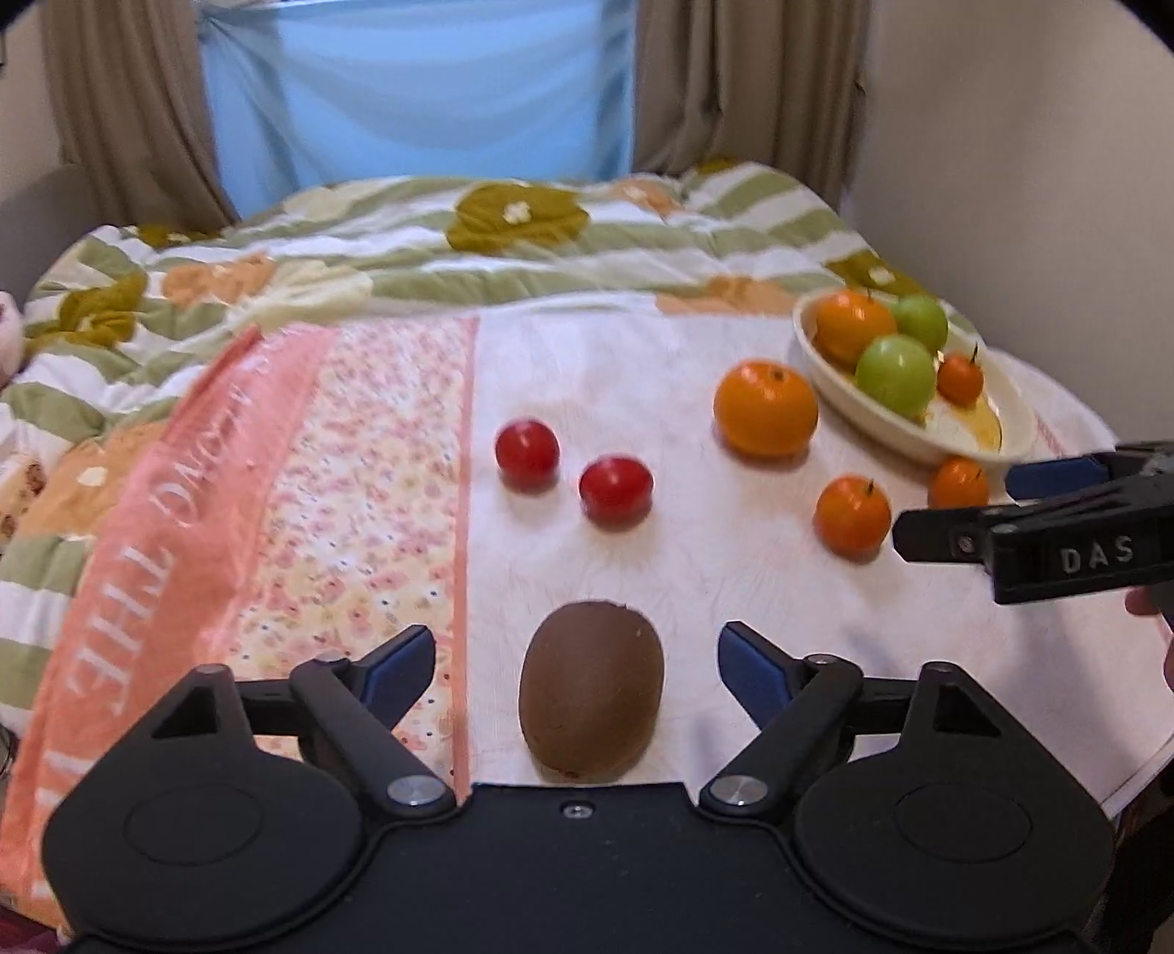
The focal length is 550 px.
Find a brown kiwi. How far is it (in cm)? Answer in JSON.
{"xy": [591, 688], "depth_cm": 16.9}
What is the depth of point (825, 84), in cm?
101.0
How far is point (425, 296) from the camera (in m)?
0.739
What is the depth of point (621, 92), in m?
1.173
